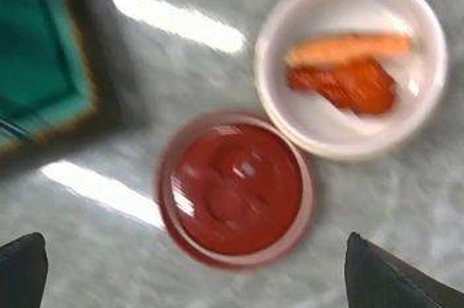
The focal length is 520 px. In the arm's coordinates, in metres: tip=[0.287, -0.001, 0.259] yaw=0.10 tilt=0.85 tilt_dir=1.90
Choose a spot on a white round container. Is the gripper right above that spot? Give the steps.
White round container: pixel (306, 16)
Spot straight below the gripper: (291, 189)
Offset right in the picture ~ 0.012 m
Offset up in the picture ~ 0.114 m
Picture right, in the arm's axes = (cos(yaw), sin(yaw)) = (cos(0.10), sin(0.10)) = (0.995, 0.100)
Picture up, in the arm's axes = (-sin(yaw), cos(yaw)) = (-0.100, 0.995)
Move = offset right * picture right + offset up * picture up = 0.012 * (0.995, 0.100) + 0.114 * (-0.100, 0.995) = (0.001, 0.115) m
Target = tip + move = (0.287, -0.001) + (0.001, 0.115) = (0.288, 0.114) m
Distance to move = sqrt(0.001**2 + 0.115**2) = 0.115 m
Lined up (within 0.02 m)? 0.115 >= 0.02, so no
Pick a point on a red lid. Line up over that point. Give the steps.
Red lid: pixel (234, 187)
Spot straight below the gripper: (291, 189)
Offset right in the picture ~ -0.043 m
Offset up in the picture ~ 0.000 m
Picture right, in the arm's axes = (cos(yaw), sin(yaw)) = (cos(0.10), sin(0.10)) = (0.995, 0.100)
Picture up, in the arm's axes = (-sin(yaw), cos(yaw)) = (-0.100, 0.995)
Move = offset right * picture right + offset up * picture up = -0.043 * (0.995, 0.100) + 0.000 * (-0.100, 0.995) = (-0.043, -0.004) m
Target = tip + move = (0.287, -0.001) + (-0.043, -0.004) = (0.244, -0.005) m
Distance to move = sqrt((-0.043)**2 + (-0.004)**2) = 0.043 m
Lined up before the move (within 0.02 m)? 0.043 >= 0.02, so no
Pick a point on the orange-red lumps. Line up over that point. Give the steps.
Orange-red lumps: pixel (350, 81)
Spot straight below the gripper: (291, 189)
Offset right in the picture ~ 0.040 m
Offset up in the picture ~ 0.071 m
Picture right, in the arm's axes = (cos(yaw), sin(yaw)) = (cos(0.10), sin(0.10)) = (0.995, 0.100)
Picture up, in the arm's axes = (-sin(yaw), cos(yaw)) = (-0.100, 0.995)
Move = offset right * picture right + offset up * picture up = 0.040 * (0.995, 0.100) + 0.071 * (-0.100, 0.995) = (0.033, 0.075) m
Target = tip + move = (0.287, -0.001) + (0.033, 0.075) = (0.320, 0.074) m
Distance to move = sqrt(0.033**2 + 0.075**2) = 0.082 m
Lined up before the move (within 0.02 m)? 0.082 >= 0.02, so no
